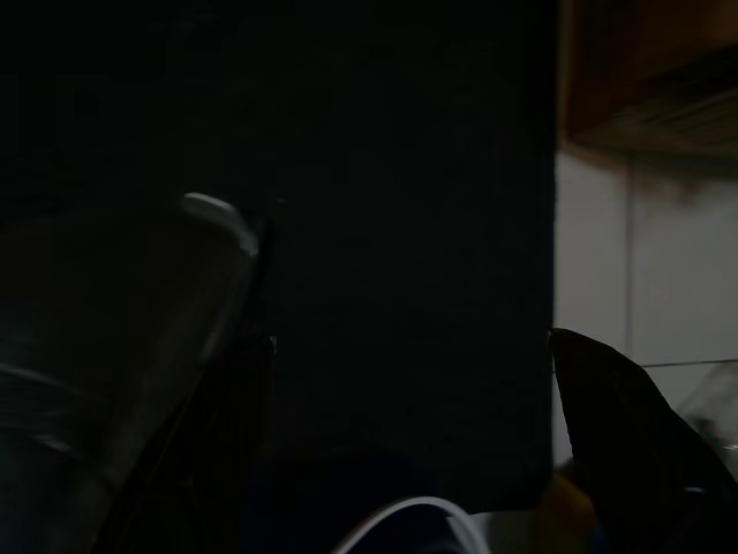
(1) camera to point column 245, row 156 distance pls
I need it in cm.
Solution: about 48.3 cm
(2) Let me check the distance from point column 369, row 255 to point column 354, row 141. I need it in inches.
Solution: about 4.9 in
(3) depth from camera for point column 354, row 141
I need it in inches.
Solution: about 19.9 in
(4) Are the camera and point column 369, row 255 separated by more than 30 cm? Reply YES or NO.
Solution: YES
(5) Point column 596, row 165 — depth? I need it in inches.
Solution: about 22.1 in
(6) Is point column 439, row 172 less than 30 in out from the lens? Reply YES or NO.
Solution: YES
